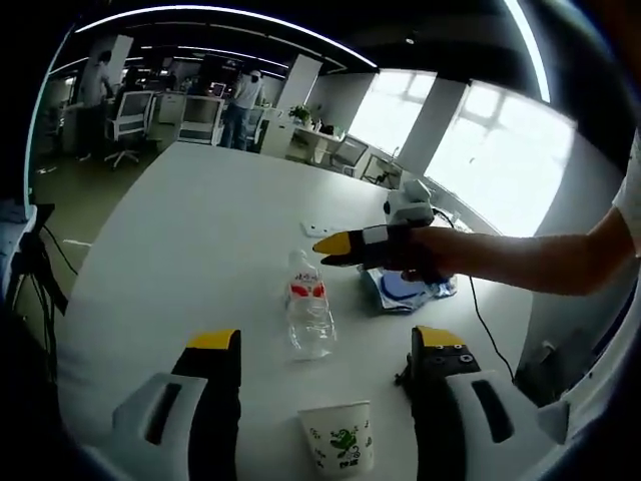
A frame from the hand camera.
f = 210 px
> Work out whether point (184, 135) or point (247, 356) is the more distant one.
Point (184, 135).
> Please tell me the depth of point (426, 362) as seen from the camera. Use inches.
Around 2.8 inches.
> So how far away from us is point (425, 244) in this picture in inches?
Around 10.8 inches.
> Find the real distance, not the image one, between point (425, 244) and point (363, 177). Use inches.
Around 121.7 inches.
> Compute the depth of point (379, 354) in camera coordinates. Use inches.
Around 10.9 inches.
> From where this photo was taken, how far away is point (281, 349) in inches?
Around 9.1 inches.
